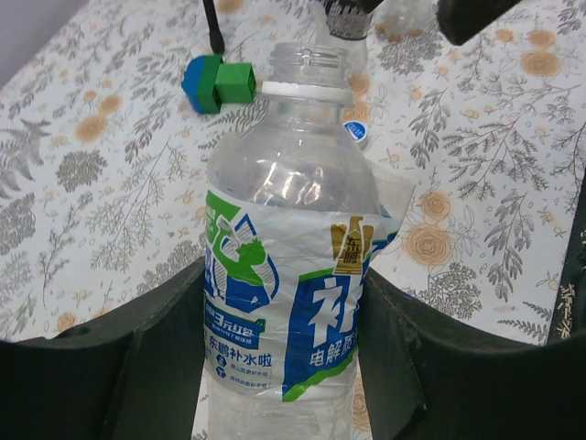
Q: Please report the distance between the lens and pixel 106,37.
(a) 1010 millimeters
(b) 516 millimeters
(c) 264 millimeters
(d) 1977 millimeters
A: b
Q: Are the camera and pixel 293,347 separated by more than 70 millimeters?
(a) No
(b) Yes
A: b
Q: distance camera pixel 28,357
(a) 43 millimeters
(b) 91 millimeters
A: a
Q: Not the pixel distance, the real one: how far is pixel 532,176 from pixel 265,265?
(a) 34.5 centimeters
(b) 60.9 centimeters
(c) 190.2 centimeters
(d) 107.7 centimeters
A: a
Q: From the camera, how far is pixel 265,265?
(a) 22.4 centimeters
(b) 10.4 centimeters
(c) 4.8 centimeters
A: b
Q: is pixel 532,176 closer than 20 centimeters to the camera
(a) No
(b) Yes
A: a
